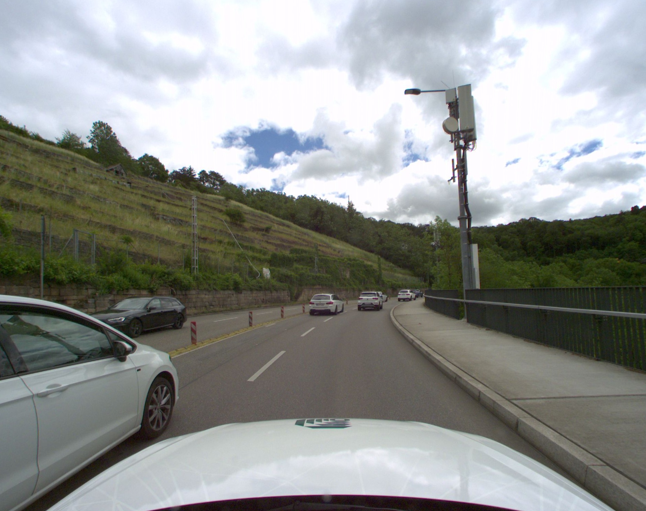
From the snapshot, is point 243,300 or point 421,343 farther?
point 243,300

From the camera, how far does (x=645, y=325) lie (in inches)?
198

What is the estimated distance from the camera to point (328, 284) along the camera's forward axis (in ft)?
175

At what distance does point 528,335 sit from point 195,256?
72.8ft

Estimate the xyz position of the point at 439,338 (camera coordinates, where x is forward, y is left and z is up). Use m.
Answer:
(9.33, -3.30, -2.32)

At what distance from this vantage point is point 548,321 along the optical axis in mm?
7453

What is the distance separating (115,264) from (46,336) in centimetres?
1774

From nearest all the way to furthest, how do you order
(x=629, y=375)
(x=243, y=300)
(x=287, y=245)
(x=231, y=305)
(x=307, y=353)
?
(x=629, y=375) → (x=307, y=353) → (x=231, y=305) → (x=243, y=300) → (x=287, y=245)

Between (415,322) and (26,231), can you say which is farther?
(26,231)

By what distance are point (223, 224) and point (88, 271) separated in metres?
36.8

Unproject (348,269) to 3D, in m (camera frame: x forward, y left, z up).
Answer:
(64.57, -4.93, -2.75)

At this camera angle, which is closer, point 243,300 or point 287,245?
point 243,300

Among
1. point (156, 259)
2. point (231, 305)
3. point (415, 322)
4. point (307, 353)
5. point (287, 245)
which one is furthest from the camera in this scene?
point (287, 245)

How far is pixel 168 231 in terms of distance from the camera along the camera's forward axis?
34.7m

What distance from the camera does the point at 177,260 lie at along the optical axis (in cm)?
2380

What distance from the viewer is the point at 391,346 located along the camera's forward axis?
9.30m

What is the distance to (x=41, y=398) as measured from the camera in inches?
79.4

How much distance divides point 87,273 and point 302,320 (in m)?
10.6

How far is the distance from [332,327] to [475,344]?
7347 mm

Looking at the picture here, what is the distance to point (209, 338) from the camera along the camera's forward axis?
11181 millimetres

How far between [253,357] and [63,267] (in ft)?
38.5

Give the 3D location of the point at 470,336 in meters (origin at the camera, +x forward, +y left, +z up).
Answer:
(9.37, -4.19, -2.27)

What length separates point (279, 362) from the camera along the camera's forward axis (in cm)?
726
